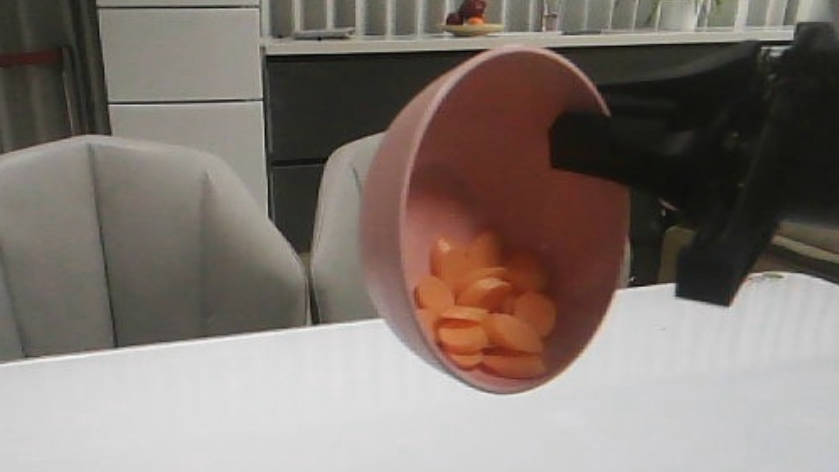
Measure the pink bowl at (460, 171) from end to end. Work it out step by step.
Physical size ≈ 12.3 cm
Edges: (494, 51), (494, 391)
Apparent size = 391 − 51 = 340 px
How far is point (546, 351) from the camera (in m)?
0.34
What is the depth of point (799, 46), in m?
0.29
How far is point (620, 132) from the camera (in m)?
0.32
